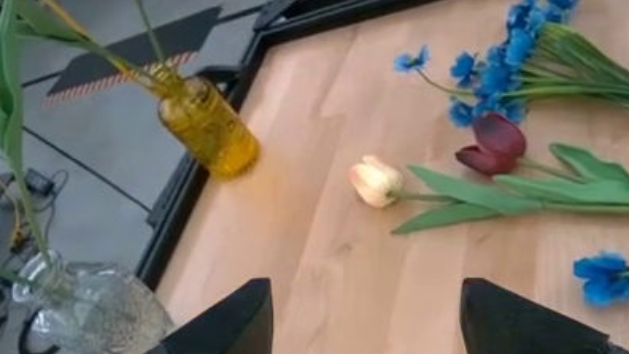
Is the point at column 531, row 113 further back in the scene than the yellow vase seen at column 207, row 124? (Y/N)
N.

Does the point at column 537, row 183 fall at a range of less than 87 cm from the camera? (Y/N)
Y.

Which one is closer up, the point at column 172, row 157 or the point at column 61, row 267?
The point at column 61, row 267.

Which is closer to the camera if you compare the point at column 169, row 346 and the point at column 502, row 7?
The point at column 169, row 346.

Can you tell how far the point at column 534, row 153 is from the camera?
Approx. 39.0 cm.

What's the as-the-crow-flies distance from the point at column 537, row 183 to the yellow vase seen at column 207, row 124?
Approx. 31.1 cm.

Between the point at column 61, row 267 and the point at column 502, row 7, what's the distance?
Approx. 46.5 cm.

